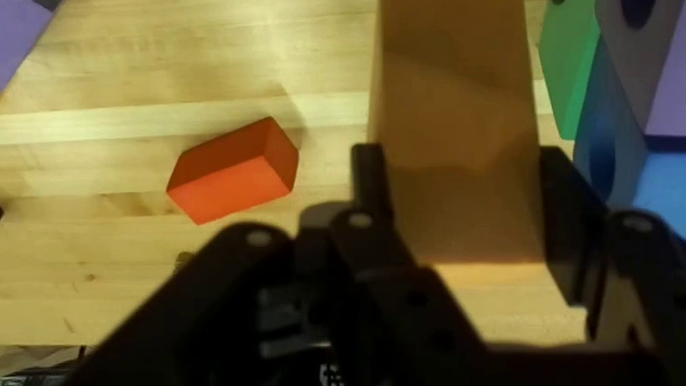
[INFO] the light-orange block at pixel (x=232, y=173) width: 49 millimeters
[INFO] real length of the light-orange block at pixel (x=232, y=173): 84 millimeters
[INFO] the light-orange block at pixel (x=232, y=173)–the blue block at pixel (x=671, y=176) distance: 254 millimeters
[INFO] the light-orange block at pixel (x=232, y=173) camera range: 403 millimeters
